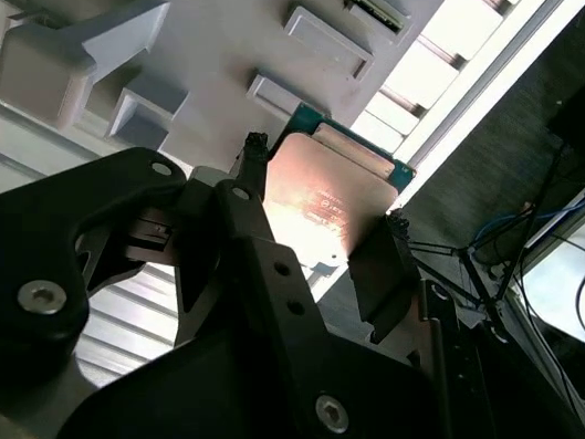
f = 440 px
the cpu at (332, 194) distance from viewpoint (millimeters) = 146
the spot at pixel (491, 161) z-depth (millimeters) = 1273
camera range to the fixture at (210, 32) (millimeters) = 279
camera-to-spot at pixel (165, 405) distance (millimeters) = 60
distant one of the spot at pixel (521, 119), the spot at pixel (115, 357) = spot at pixel (521, 119)
